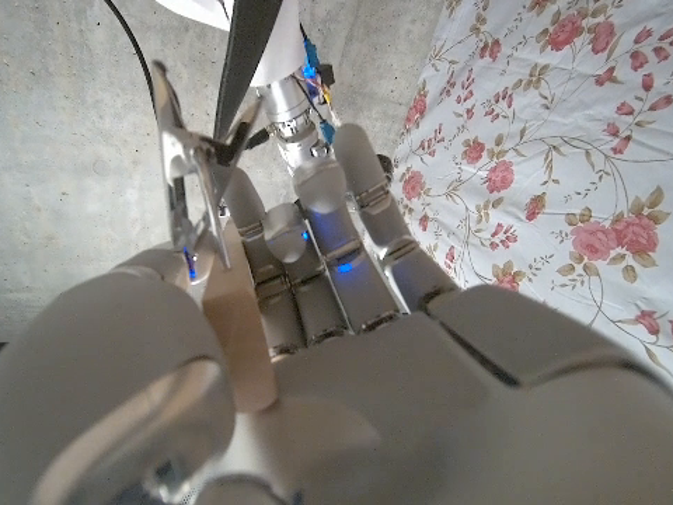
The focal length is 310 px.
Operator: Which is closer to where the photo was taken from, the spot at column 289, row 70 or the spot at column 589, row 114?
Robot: spot at column 289, row 70
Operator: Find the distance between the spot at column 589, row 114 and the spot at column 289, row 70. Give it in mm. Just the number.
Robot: 501
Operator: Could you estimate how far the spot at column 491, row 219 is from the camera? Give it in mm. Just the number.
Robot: 707
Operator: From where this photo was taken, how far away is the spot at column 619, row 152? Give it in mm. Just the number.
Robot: 525
